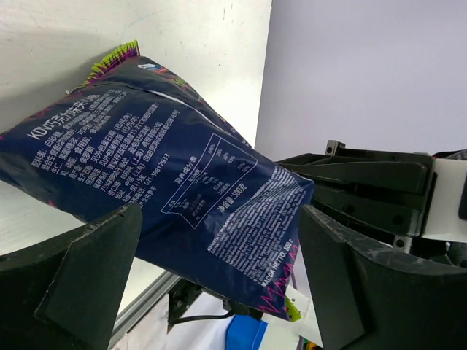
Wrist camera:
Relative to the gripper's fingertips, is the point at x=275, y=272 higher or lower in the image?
Lower.
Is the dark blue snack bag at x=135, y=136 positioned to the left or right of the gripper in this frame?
Left.
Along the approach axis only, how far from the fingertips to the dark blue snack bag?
1.9 inches.
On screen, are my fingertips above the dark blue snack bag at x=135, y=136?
No.
